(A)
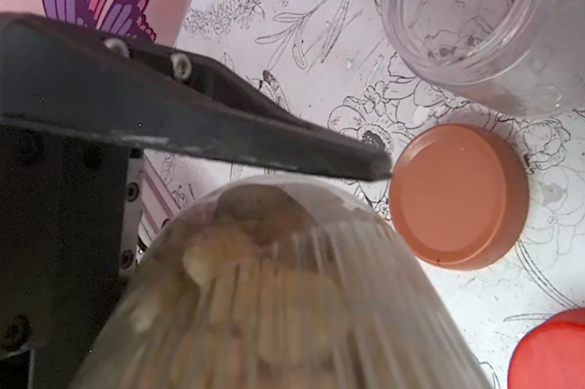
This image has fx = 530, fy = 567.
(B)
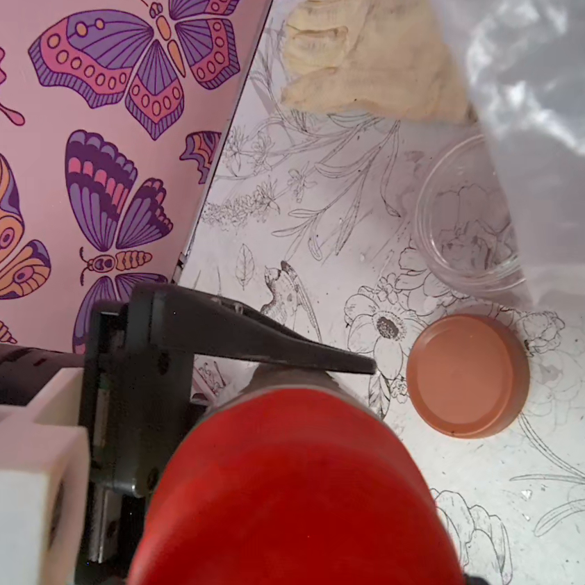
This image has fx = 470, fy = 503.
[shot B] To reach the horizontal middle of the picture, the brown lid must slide left.
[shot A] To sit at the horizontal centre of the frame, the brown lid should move left.
